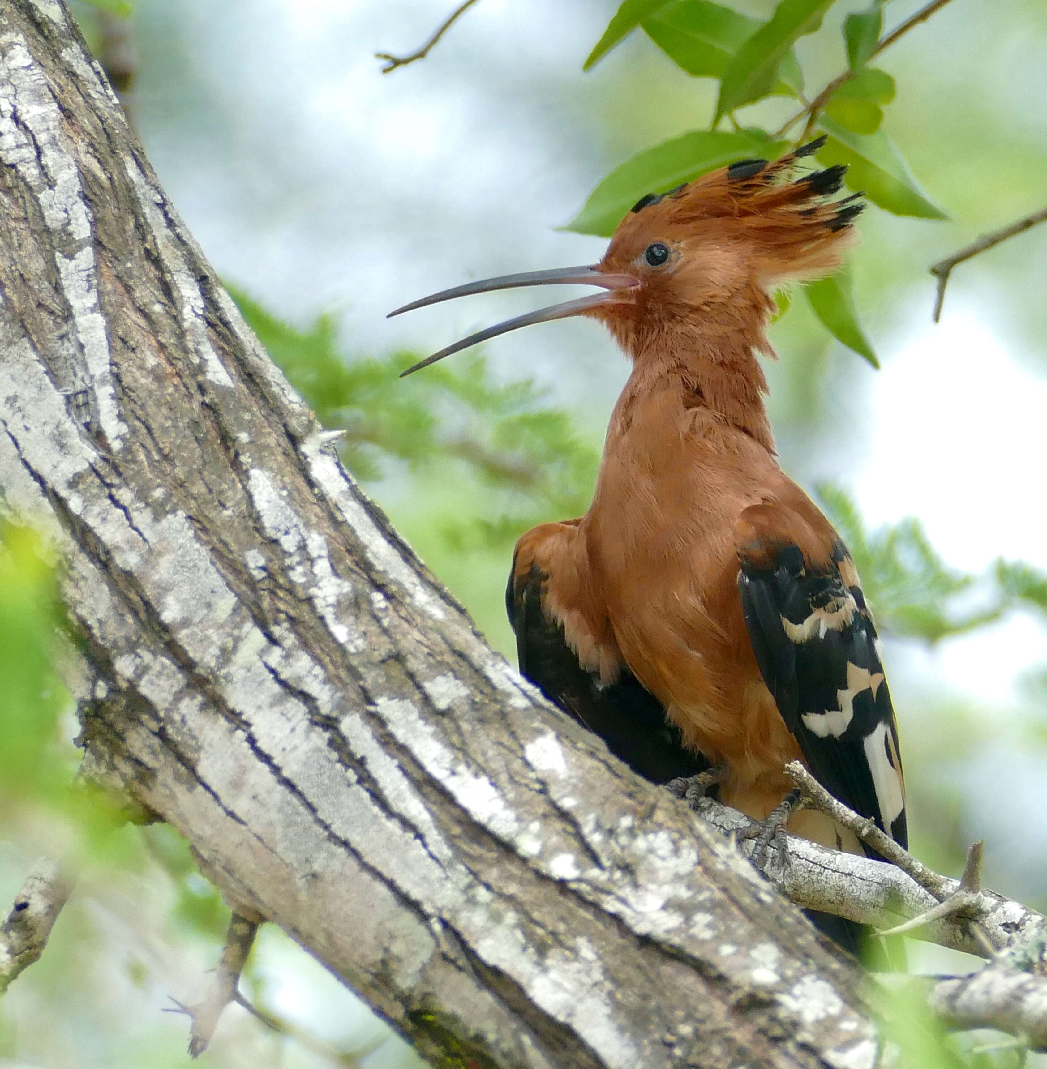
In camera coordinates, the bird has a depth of 0.353 m.
